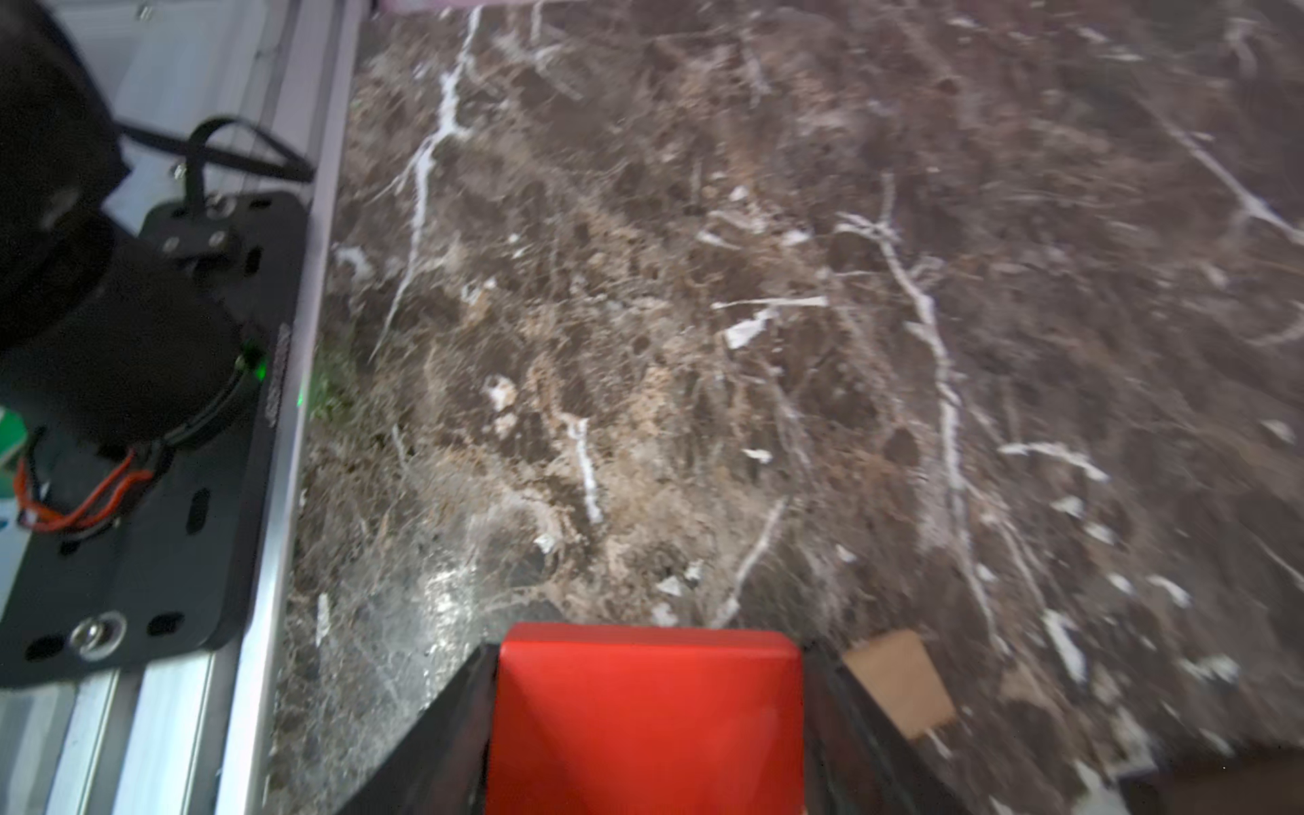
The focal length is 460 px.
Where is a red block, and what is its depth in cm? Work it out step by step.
Pixel: (640, 720)
Edge pixels: (494, 719), (802, 719)
Size in pixels = 802 − 494 = 308 px
Actual size ≈ 5.4 cm
Distance from the camera = focal length × actual size ÷ size in pixels = 460 × 5.4 ÷ 308 = 8.1 cm
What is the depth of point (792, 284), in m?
0.227
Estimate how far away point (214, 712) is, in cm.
15.0
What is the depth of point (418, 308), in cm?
21.6
